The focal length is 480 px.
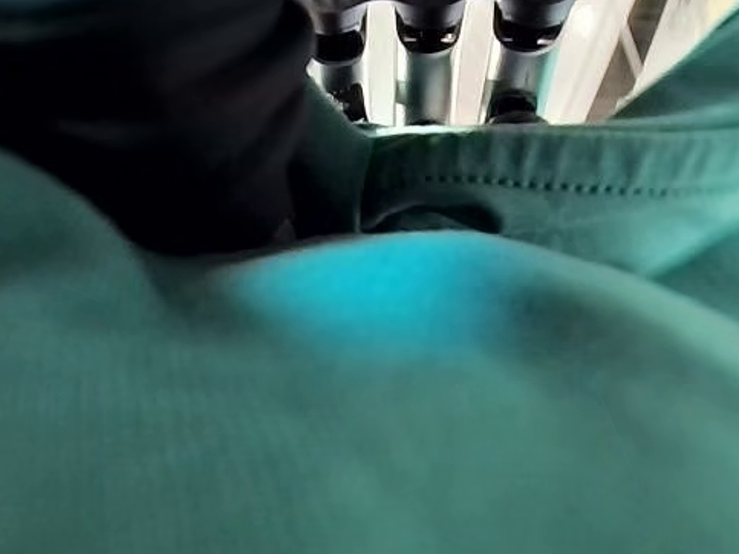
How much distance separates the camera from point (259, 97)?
6.1cm

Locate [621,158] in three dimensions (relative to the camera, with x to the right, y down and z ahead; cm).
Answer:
(4.5, -2.1, 8.5)

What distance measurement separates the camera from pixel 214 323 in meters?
0.063

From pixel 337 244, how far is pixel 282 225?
0.52 inches

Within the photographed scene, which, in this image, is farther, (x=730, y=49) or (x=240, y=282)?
(x=730, y=49)

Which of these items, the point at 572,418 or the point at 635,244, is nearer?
the point at 572,418

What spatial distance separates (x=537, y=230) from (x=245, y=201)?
5.3 centimetres

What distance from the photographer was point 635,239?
0.301 feet

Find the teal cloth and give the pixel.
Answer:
(369, 413)

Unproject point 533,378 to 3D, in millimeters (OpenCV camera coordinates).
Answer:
(23, 15, 68)

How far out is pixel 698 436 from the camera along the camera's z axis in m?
0.064

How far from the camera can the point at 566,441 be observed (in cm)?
6.3

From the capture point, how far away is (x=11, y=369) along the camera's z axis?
54 mm

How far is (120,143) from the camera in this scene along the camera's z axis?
57 millimetres

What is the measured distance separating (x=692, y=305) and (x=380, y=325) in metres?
0.054

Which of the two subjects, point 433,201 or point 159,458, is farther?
point 433,201

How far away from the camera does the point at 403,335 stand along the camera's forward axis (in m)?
0.068

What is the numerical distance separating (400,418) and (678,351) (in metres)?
0.044
